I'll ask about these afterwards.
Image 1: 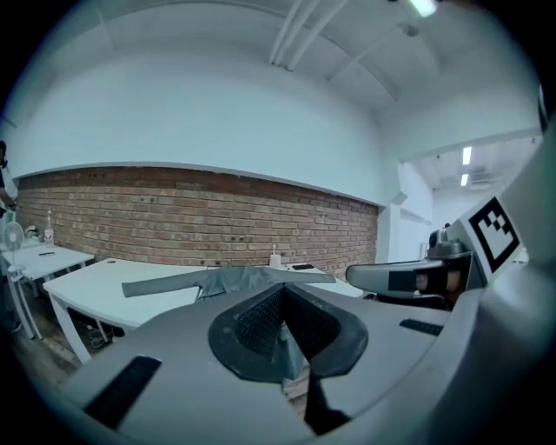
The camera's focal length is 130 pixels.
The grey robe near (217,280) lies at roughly 0.605 m from the camera.
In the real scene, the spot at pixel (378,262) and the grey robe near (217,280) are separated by 2.014 m, point to point.
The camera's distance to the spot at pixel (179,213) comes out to 0.760 m.
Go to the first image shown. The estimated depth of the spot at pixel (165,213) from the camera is 0.720 m.
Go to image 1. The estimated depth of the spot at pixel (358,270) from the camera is 0.126 m.
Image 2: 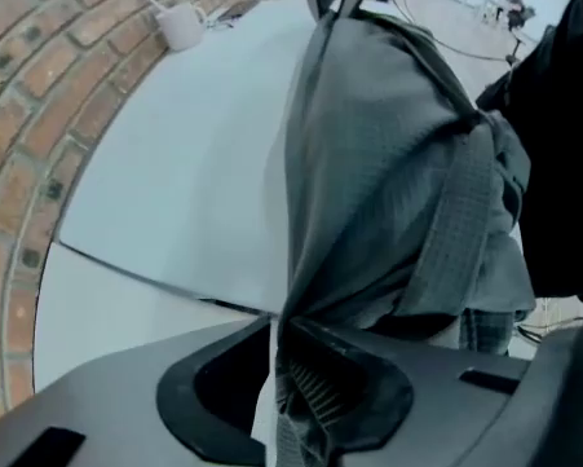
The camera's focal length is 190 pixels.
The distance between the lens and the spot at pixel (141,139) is 0.210 m.
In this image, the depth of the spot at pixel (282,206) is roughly 0.166 m.
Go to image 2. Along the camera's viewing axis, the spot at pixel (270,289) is 0.144 m out.
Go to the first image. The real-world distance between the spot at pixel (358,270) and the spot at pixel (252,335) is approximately 0.121 m.
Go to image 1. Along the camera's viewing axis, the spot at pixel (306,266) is 1.007 m out.
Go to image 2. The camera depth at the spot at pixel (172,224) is 0.168 m.
